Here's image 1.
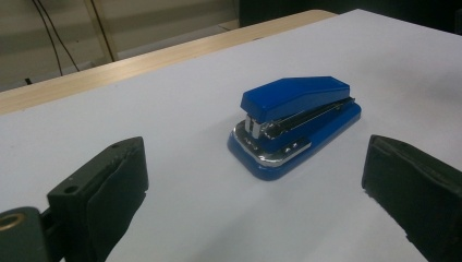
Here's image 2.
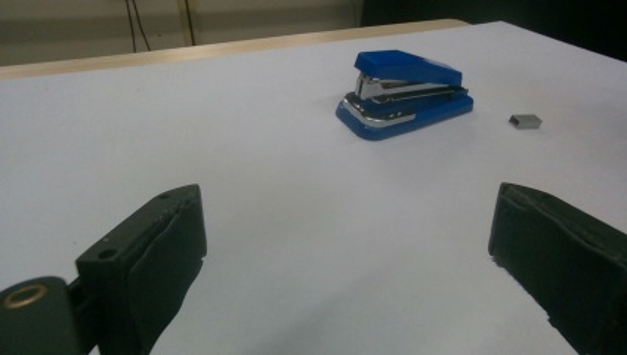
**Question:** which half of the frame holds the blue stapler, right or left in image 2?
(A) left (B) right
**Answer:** B

